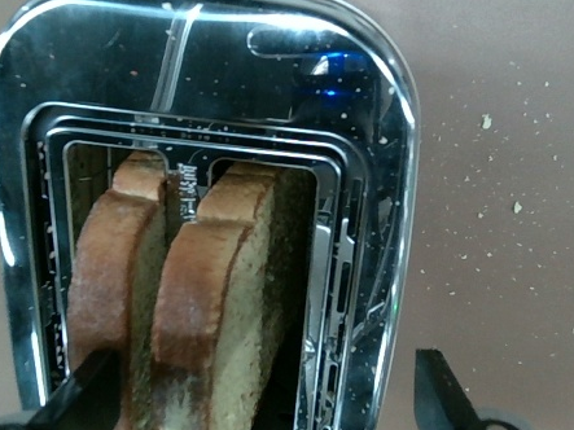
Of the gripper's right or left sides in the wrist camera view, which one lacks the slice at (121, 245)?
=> Right.
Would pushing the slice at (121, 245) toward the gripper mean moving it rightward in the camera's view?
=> Yes.
